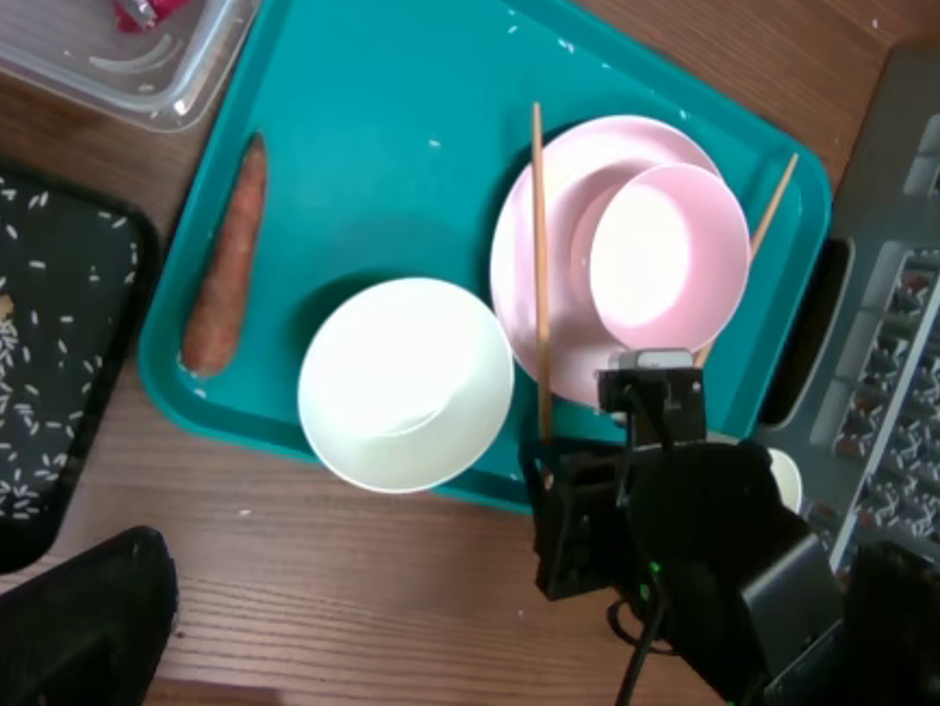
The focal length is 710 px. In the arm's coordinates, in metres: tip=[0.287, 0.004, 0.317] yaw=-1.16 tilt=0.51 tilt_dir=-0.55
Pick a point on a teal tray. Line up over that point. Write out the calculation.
Teal tray: pixel (411, 44)
Going straight down, the gripper lands at: (266, 286)
Offset right in the picture ≈ 0.083 m
Offset up in the picture ≈ 0.134 m
Picture right, in the arm's axes = (cos(yaw), sin(yaw)) = (cos(-1.16), sin(-1.16)) = (0.399, -0.917)
Picture up, in the arm's axes = (-sin(yaw), cos(yaw)) = (0.917, 0.399)
Move = offset right × picture right + offset up × picture up = 0.083 × (0.399, -0.917) + 0.134 × (0.917, 0.399) = (0.156, -0.023) m
New position = tip + move = (0.287, 0.004) + (0.156, -0.023) = (0.443, -0.019) m
Distance to move = √(0.156² + (-0.023)²) = 0.158 m
Lined up before the move (within 0.02 m)? 0.158 ≥ 0.02, so no
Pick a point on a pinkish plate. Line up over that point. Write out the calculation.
Pinkish plate: pixel (613, 148)
Going straight down, the gripper lands at: (266, 286)
Offset right in the picture ≈ 0.210 m
Offset up in the picture ≈ 0.080 m
Picture right, in the arm's axes = (cos(yaw), sin(yaw)) = (cos(-1.16), sin(-1.16)) = (0.399, -0.917)
Picture up, in the arm's axes = (-sin(yaw), cos(yaw)) = (0.917, 0.399)
Move = offset right × picture right + offset up × picture up = 0.210 × (0.399, -0.917) + 0.080 × (0.917, 0.399) = (0.157, -0.161) m
New position = tip + move = (0.287, 0.004) + (0.157, -0.161) = (0.444, -0.157) m
Distance to move = √(0.157² + (-0.161)²) = 0.225 m
Lined up before the move (within 0.02 m)? 0.225 ≥ 0.02, so no
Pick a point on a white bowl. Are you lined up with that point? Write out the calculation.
White bowl: pixel (407, 381)
Going straight down, the gripper lands at: (266, 286)
Offset right in the picture ≈ 0.073 m
Offset up in the picture ≈ -0.056 m
Picture right, in the arm's axes = (cos(yaw), sin(yaw)) = (cos(-1.16), sin(-1.16)) = (0.399, -0.917)
Picture up, in the arm's axes = (-sin(yaw), cos(yaw)) = (0.917, 0.399)
Move = offset right × picture right + offset up × picture up = 0.073 × (0.399, -0.917) + (-0.056) × (0.917, 0.399) = (-0.022, -0.089) m
New position = tip + move = (0.287, 0.004) + (-0.022, -0.089) = (0.265, -0.085) m
Distance to move = √((-0.022)² + (-0.089)²) = 0.092 m
Lined up (within 0.02 m)? 0.092 ≥ 0.02, so no
